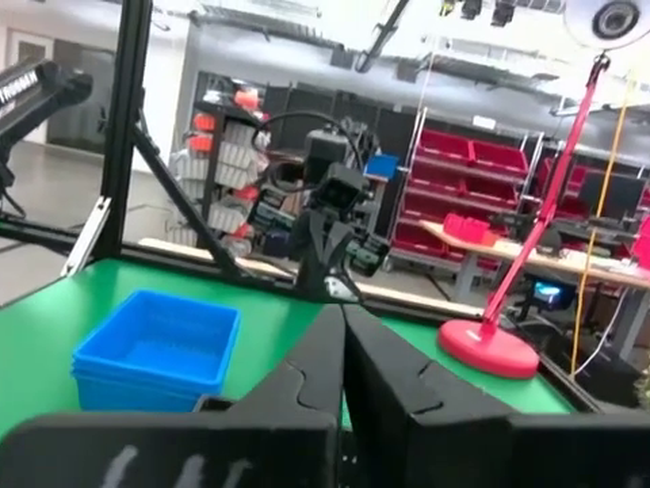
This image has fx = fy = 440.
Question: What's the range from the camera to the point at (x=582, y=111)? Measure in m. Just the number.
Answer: 0.696

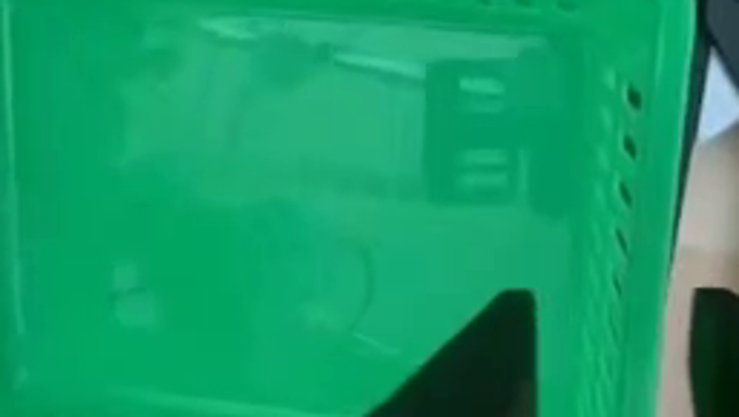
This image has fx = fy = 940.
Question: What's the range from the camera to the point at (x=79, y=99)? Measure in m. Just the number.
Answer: 0.217

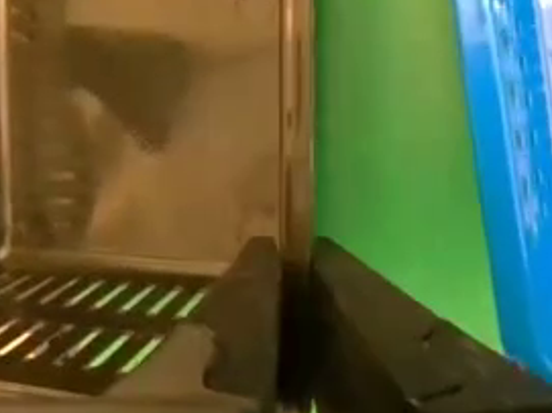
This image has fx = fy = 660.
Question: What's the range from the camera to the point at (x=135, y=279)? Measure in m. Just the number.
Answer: 0.175

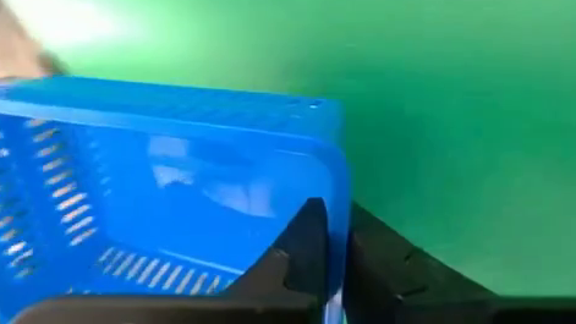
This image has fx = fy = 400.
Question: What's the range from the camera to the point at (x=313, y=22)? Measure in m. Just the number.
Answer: 0.176

